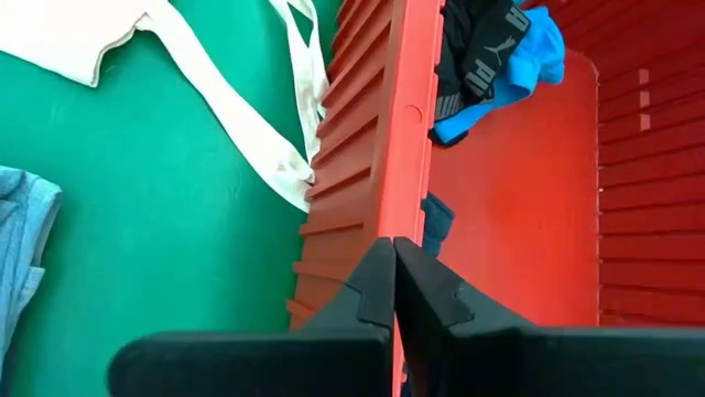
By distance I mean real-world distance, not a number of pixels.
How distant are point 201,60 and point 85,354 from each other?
24.0 centimetres

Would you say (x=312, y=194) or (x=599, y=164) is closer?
(x=312, y=194)

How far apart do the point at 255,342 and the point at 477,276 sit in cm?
39.4

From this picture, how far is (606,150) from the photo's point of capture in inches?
19.17

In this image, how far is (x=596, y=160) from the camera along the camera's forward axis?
495mm

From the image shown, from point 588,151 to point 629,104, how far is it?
0.08m

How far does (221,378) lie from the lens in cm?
3.7

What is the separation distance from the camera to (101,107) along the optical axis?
0.27m

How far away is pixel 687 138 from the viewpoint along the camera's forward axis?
0.41m

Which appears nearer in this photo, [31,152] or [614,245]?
[31,152]

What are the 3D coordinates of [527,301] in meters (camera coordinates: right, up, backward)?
(0.206, -0.118, -0.414)

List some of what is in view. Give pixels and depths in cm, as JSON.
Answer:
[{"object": "dark garment", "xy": [479, 53], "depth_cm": 36.1}]

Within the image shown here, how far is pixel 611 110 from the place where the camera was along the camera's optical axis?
1.614 ft

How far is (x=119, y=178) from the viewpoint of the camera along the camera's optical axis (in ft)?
0.89

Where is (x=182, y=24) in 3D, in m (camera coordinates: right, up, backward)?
(-0.140, 0.145, -0.295)

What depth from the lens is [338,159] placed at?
0.914ft

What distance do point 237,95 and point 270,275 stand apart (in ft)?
0.53

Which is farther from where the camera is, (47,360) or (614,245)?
(614,245)
